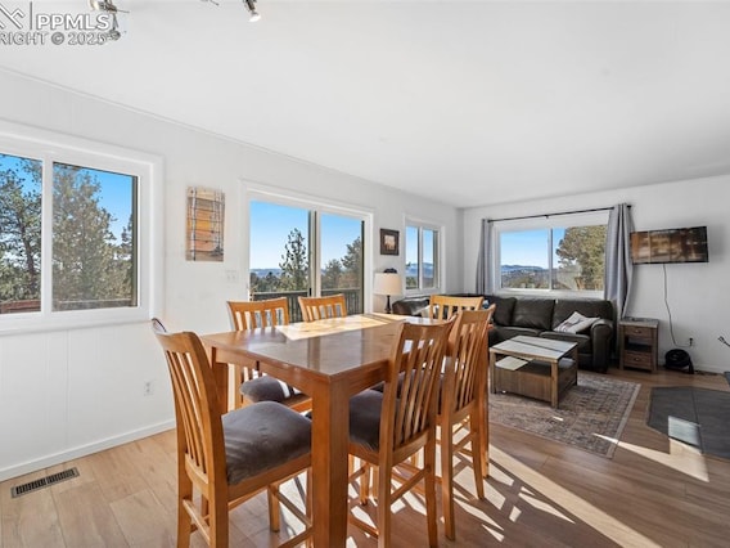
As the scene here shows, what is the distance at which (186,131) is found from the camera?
2.89 meters

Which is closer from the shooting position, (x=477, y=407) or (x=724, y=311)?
(x=477, y=407)

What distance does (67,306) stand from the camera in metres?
2.39

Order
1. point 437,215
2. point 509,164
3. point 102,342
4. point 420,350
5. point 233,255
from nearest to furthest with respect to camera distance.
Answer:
point 420,350 → point 102,342 → point 233,255 → point 509,164 → point 437,215

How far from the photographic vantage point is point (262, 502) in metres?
1.91

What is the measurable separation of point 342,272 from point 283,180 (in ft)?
4.54

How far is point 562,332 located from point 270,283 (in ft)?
12.3

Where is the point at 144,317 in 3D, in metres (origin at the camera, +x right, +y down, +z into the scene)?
(-1.70, 0.33, 2.66)

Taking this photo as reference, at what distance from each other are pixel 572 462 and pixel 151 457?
282 cm

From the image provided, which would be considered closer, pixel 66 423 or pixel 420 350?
pixel 420 350

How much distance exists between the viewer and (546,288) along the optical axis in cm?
580

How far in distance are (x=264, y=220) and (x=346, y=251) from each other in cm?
125

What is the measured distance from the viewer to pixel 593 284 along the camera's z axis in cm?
540

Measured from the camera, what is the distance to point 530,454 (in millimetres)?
2426

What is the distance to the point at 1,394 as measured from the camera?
2.09 metres

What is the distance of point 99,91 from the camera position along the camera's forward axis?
2318 mm

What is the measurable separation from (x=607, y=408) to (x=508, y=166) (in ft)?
8.63

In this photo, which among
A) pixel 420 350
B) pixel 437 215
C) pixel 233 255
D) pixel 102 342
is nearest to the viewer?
pixel 420 350

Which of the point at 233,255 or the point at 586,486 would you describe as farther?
the point at 233,255

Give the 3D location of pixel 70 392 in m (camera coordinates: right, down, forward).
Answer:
(-1.99, 0.80, 2.32)

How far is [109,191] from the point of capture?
102 inches

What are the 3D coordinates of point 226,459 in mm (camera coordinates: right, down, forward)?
(-469, 629, 1176)

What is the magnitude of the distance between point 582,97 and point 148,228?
329cm
